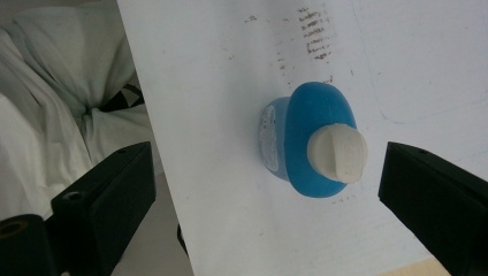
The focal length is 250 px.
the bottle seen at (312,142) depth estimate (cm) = 15
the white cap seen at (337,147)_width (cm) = 3
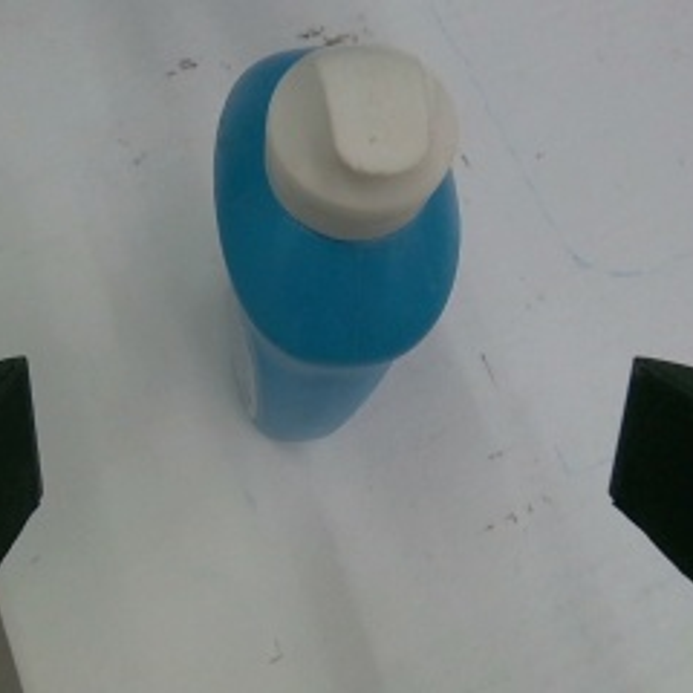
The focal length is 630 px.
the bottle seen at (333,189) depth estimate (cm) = 10
